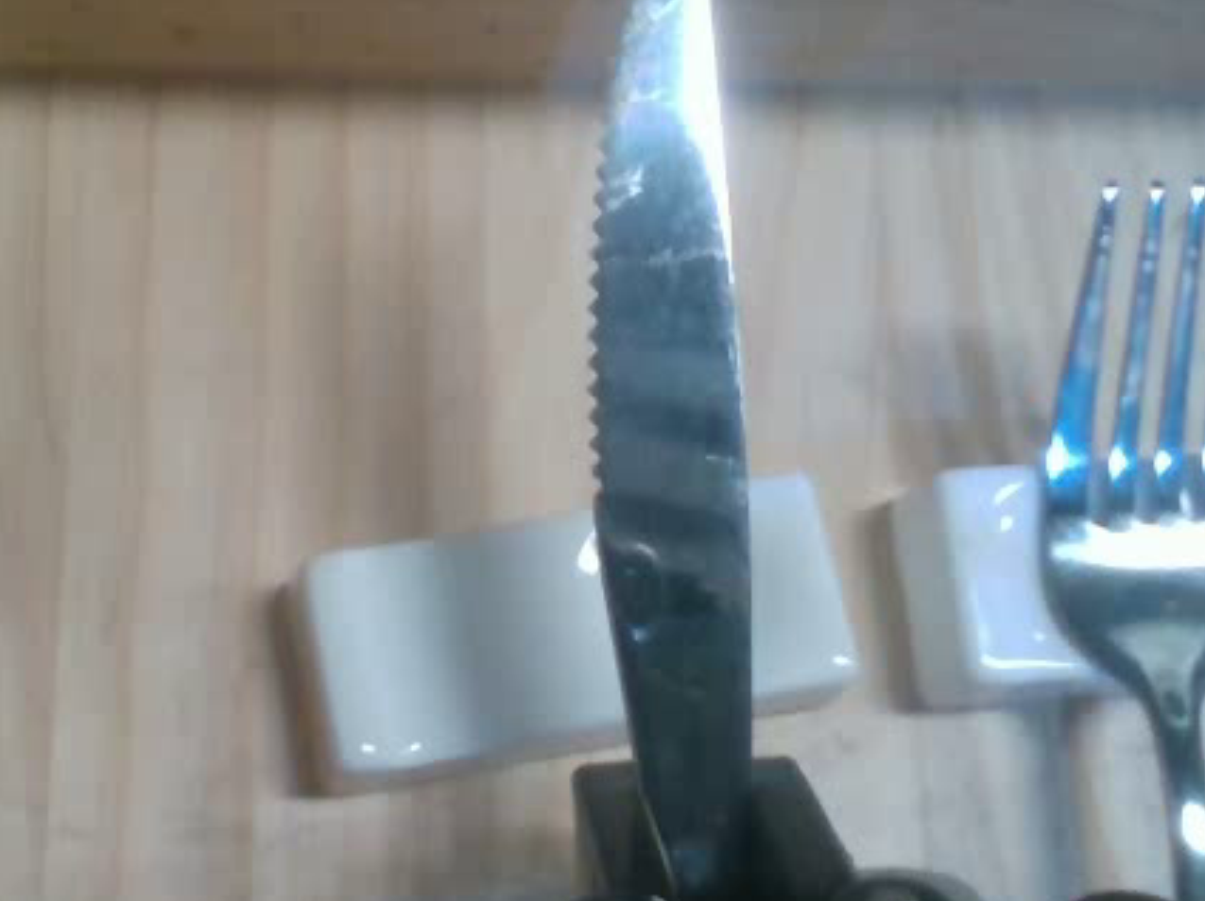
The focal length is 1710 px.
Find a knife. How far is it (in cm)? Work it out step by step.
Pixel: (662, 315)
Opposite edges: (597, 460), (744, 455)
Span in pixels = √((744 − 597)² + (460 − 455)²) = 147 px
Physical span ≈ 1.4 cm
Distance from the camera = focal length × physical span / span in pixels = 1710 × 1.4 / 147 = 16.3 cm
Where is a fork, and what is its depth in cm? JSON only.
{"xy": [1146, 542], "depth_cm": 23.9}
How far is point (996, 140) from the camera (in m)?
0.279
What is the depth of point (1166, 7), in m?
0.257
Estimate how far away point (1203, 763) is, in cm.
23.4
